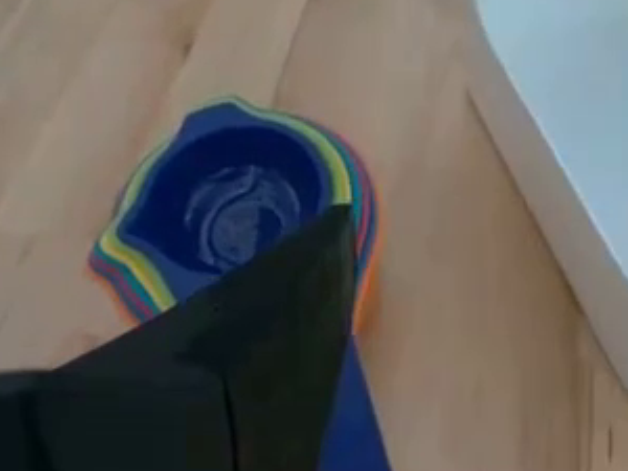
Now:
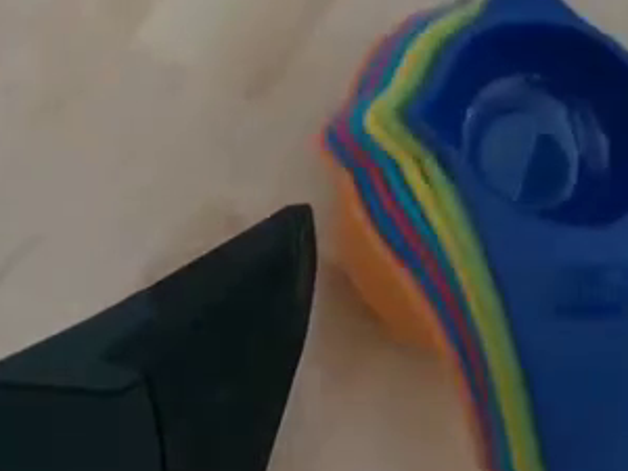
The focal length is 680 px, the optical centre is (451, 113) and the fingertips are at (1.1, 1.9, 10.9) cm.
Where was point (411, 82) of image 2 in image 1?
[129, 206]
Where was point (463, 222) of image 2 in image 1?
[171, 297]
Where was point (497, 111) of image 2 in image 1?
[222, 203]
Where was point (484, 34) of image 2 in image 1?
[180, 153]
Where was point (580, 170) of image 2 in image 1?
[286, 225]
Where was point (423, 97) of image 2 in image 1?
[130, 216]
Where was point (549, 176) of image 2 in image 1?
[267, 236]
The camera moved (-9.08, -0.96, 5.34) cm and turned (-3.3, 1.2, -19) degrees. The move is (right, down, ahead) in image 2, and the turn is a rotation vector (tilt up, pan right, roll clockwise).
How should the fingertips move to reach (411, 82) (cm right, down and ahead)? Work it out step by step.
In image 1: (129, 206)
Lens distortion: small
Without the rotation = (129, 206) rotated by (3.3, -1.2, 19) degrees = (106, 55)
Shift in x = 106 - 411 = -305 px
Pixels from centre = 106 - 451 = -345 px
Depth = (focal length × move right - pixels from centre × move ahead) / shift = (680 × (-9.08) - (-345) × 5.34) / (-305) = (-6174.4 - (-1842.3)) / (-305) = -4332.1 / (-305) = 14.2 cm
Right of the camera = (x - centre x) × depth / focal length = (411 - 451) × 14.2 / 680 = -0.8 cm
Down from the camera = (y - centre y) × depth / focal length = (82 - 113) × 14.2 / 680 = -0.6 cm
From the fingertips = (right, down, depth) - fingertips = (-0.8, -0.6, 14.2) - (1.1, 1.9, 10.9) = (-1.9, -2.5, 3.3) cm
Between the fingers? no
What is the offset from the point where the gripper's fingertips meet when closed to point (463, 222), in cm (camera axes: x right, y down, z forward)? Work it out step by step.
In image 1: (171, 297)
Lens distortion: small
Without the rotation = (171, 297) rotated by (3.3, -1.2, 19) degrees = (119, 155)
Shift in x = 119 - 463 = -344 px
Pixels from centre = 119 - 451 = -332 px
Depth = (focal length × move right - pixels from centre × move ahead) / shift = (680 × (-9.08) - (-332) × 5.34) / (-344) = (-6174.4 - (-1772.88)) / (-344) = -4401.52 / (-344) = 12.8 cm
Right of the camera = (x - centre x) × depth / focal length = (463 - 451) × 12.8 / 680 = 0.2 cm
Down from the camera = (y - centre y) × depth / focal length = (222 - 113) × 12.8 / 680 = 2.1 cm
From the fingertips = (right, down, depth) - fingertips = (0.2, 2.1, 12.8) - (1.1, 1.9, 10.9) = (-0.9, 0.2, 1.9) cm
Between the fingers? no
